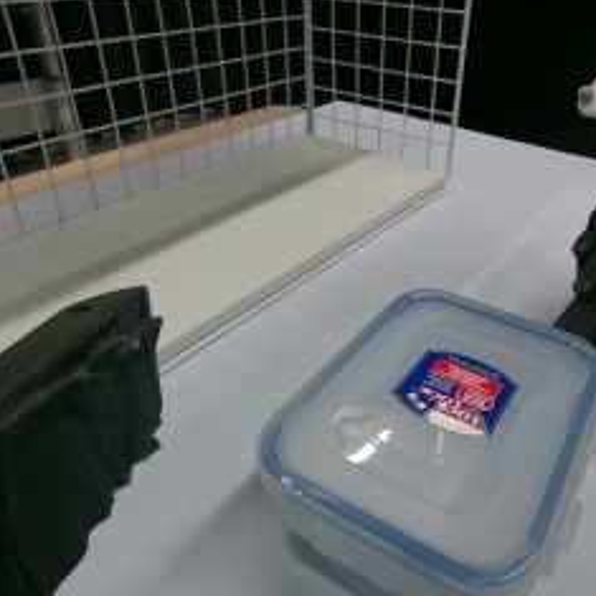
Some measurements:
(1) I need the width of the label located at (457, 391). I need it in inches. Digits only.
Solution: 1.4
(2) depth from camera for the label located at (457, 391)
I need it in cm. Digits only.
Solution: 19.6
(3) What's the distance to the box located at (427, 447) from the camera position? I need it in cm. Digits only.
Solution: 17.5
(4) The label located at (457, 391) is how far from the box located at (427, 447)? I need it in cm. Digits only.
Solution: 2.8
